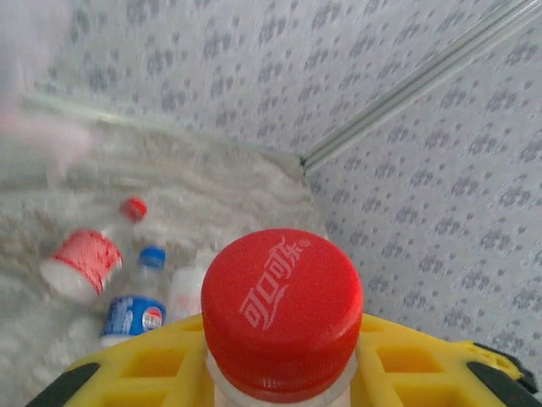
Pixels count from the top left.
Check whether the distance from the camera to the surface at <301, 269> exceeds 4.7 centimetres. Yes.
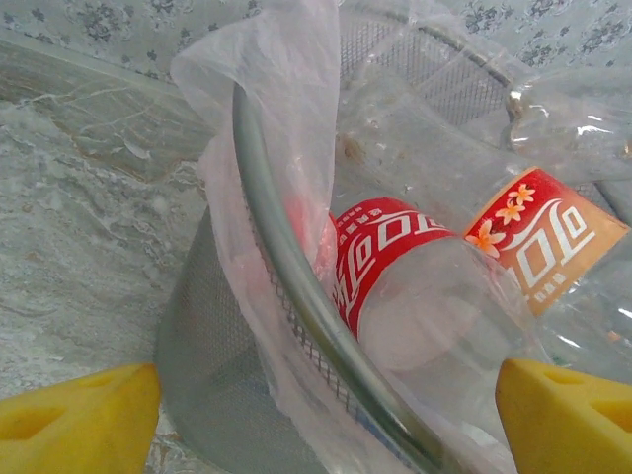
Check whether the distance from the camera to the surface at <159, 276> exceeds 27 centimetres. Yes.
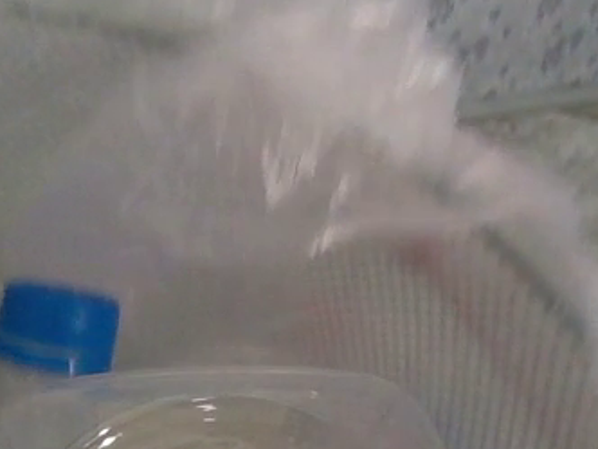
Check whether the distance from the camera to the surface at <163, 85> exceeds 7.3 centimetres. Yes.
